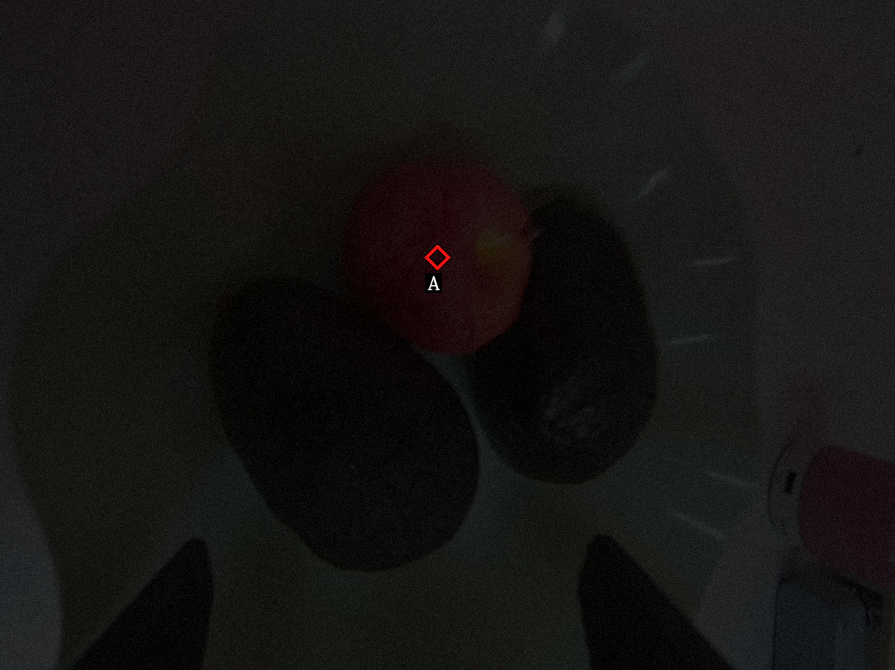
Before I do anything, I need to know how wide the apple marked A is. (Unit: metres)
I'd put it at 0.057 m.
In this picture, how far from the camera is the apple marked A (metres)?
Depth: 0.142 m.
